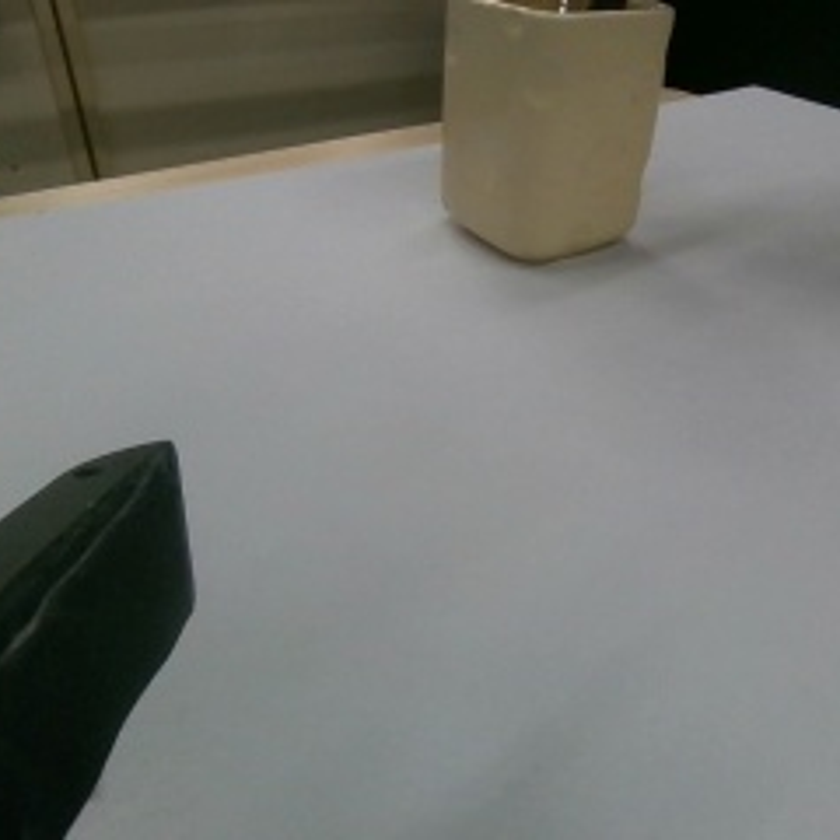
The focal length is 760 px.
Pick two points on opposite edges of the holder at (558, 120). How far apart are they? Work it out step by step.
Physical size: about 9.7 cm
Opposite edges: (442, 131), (652, 131)
Size in the image = 652 - 442 = 210 px
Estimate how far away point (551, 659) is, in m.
0.188
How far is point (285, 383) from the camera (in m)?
0.278
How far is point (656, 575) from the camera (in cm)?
21.2
